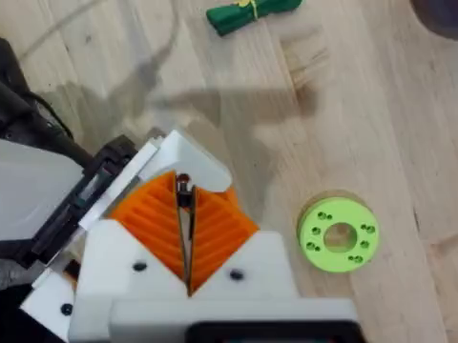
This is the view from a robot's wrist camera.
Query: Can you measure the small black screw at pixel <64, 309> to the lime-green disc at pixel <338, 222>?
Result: ~30.0 cm
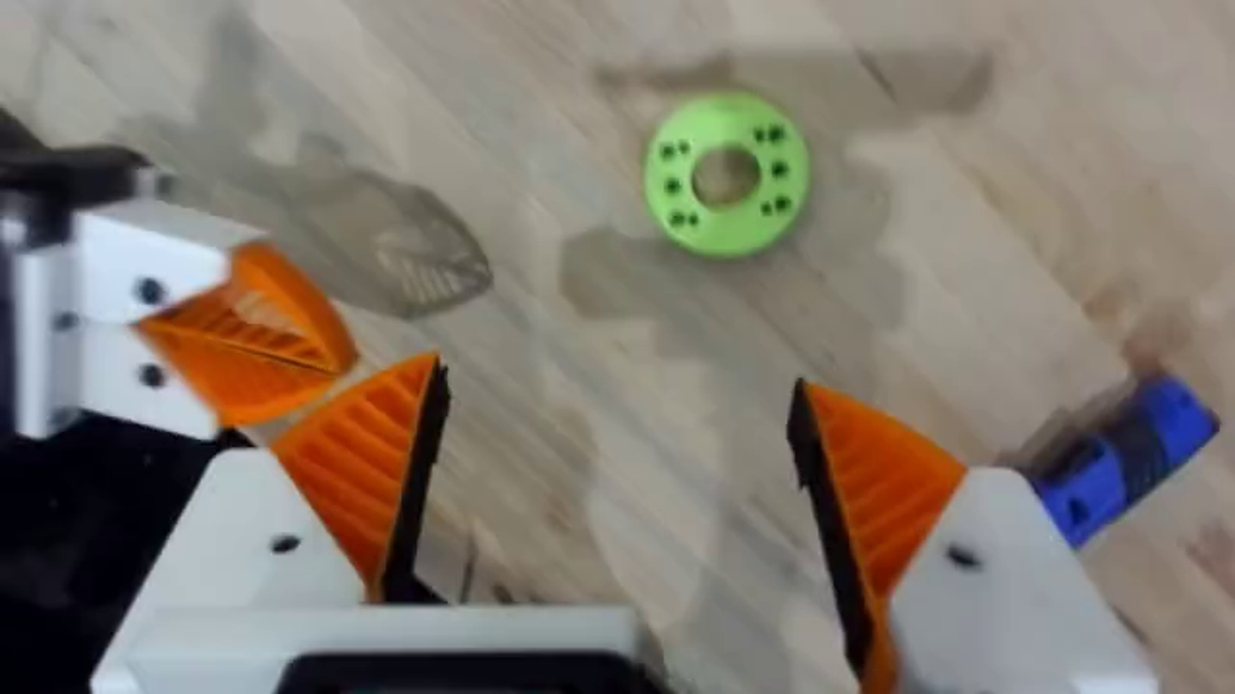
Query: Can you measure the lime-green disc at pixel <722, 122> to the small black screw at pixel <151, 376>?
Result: ~28.8 cm
